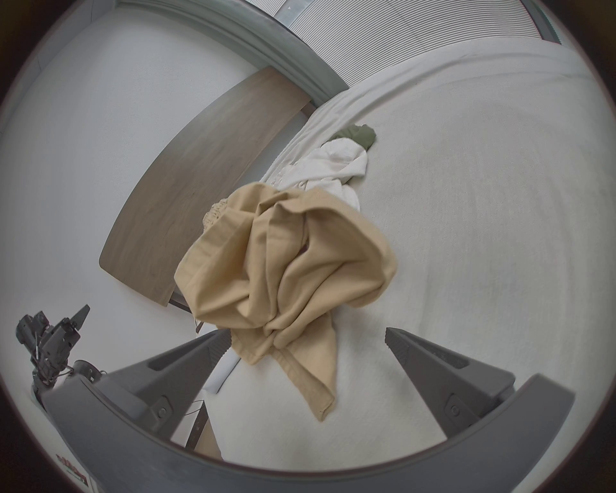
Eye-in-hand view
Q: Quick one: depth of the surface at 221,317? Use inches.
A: Roughly 5.1 in.
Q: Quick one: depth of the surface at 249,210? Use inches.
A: Roughly 9.2 in.
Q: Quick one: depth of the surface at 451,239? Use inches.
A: Roughly 4.1 in.
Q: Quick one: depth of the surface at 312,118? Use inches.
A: Roughly 32.1 in.
